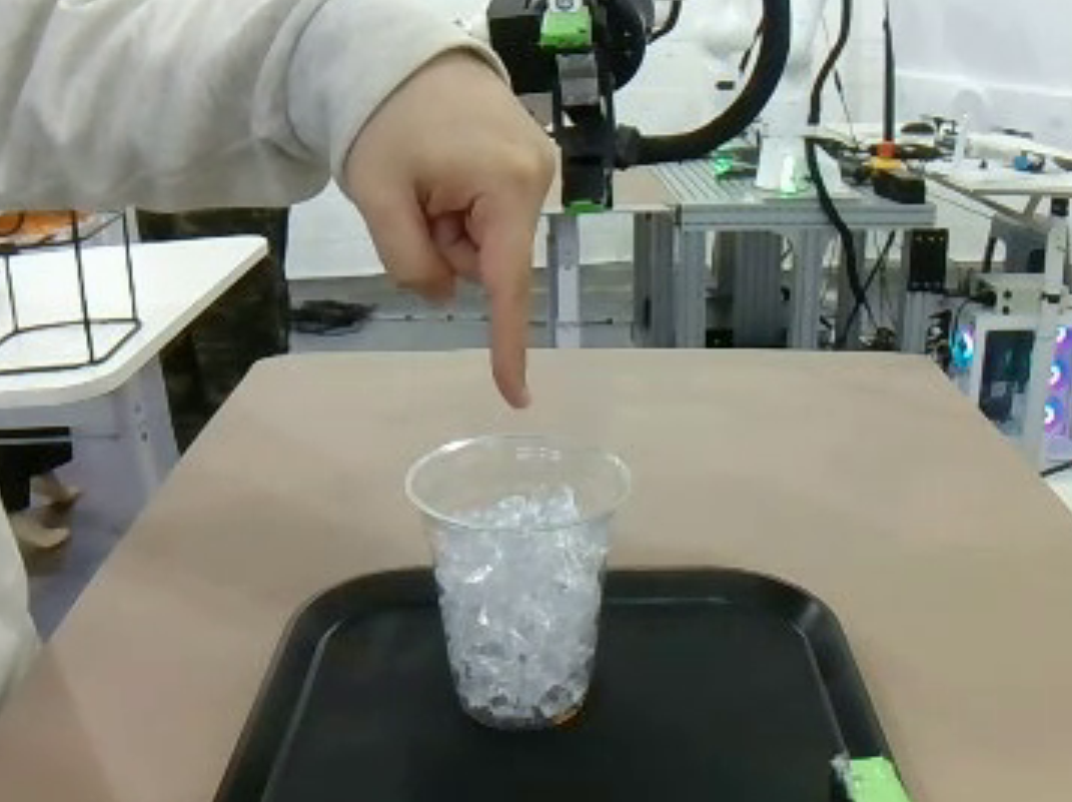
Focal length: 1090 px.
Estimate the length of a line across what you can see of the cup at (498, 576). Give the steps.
Real size ≈ 12.3 cm
Edges: (470, 712), (528, 436)
Apparent size = √((528 - 470)² + (712 - 436)²) = 282 px
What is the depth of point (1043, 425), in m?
2.578
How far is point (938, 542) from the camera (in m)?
0.606
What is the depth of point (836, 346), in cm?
260.7
